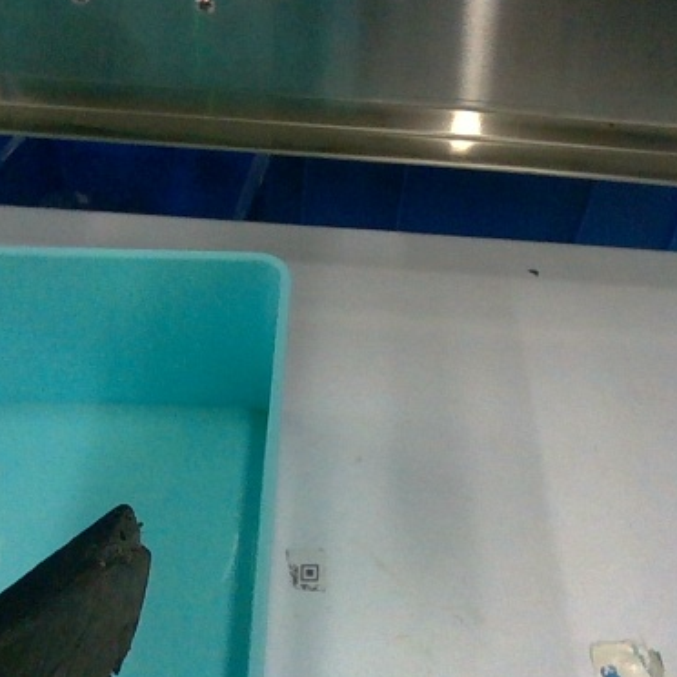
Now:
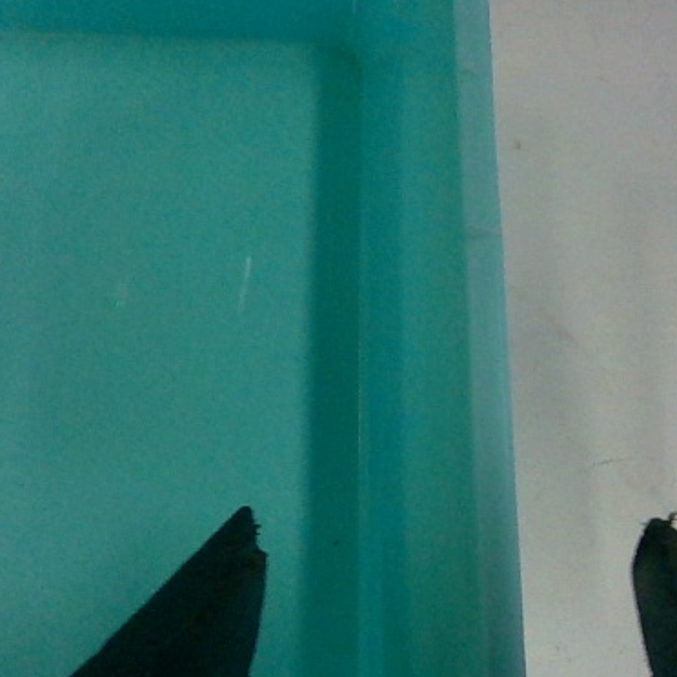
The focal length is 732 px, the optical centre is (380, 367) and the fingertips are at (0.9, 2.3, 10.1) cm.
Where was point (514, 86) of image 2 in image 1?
[359, 427]
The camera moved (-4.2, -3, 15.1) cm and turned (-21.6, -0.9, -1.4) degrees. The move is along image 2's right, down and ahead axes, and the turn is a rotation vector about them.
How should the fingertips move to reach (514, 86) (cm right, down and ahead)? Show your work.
Same point in image 1: (359, 427)
Lens distortion: small
Without the rotation = (359, 427) rotated by (21.6, 0.9, 1.4) degrees = (372, 144)
Shift in x = 372 - 514 = -142 px
Pixels from centre = 372 - 380 = -8 px
Depth = (focal length * move right - pixels from centre * move ahead) / shift = (732 * (-4.2) - (-8) * 15.1) / (-142) = (-3074.4 - (-120.8)) / (-142) = -2953.6 / (-142) = 20.8 cm
Right of the camera = (x - centre x) * depth / focal length = (514 - 380) * 20.8 / 732 = 3.8 cm
Down from the camera = (y - centre y) * depth / focal length = (86 - 367) * 20.8 / 732 = -8.0 cm
From the fingertips = (right, down, depth) - fingertips = (3.8, -8.0, 20.8) - (0.9, 2.3, 10.1) = (2.9, -10.3, 10.7) cm
Between the fingers? no
